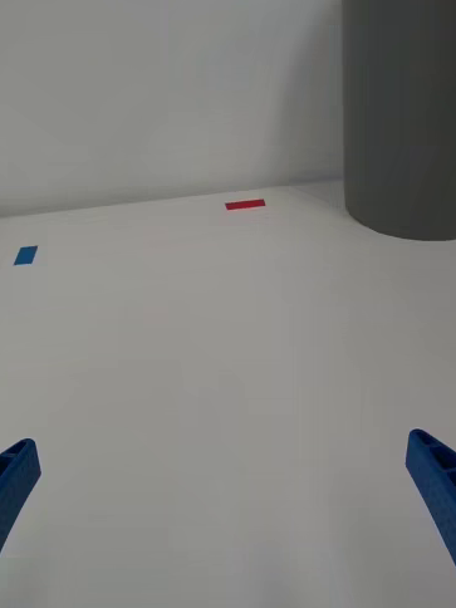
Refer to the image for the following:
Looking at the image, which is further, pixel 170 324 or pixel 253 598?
pixel 170 324

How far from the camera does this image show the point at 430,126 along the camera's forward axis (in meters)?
0.41

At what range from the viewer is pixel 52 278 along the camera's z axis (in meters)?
0.47

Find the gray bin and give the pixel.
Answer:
[435,93]

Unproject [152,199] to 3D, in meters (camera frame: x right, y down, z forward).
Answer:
(-0.092, -0.128, 0.602)

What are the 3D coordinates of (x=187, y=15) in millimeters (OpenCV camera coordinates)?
(-40, -288, 493)

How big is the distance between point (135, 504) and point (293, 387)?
128mm

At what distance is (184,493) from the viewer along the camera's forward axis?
275 millimetres

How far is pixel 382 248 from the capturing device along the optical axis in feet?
1.56

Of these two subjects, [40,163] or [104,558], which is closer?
[104,558]

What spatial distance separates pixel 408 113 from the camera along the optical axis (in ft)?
1.37

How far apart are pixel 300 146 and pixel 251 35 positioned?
0.13 metres

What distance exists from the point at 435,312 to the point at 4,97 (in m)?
0.47

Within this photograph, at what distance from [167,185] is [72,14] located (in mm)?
197

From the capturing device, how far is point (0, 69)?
1.645 ft

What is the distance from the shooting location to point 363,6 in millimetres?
395

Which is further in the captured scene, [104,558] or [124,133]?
[124,133]

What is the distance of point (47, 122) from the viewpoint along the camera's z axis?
0.54 m
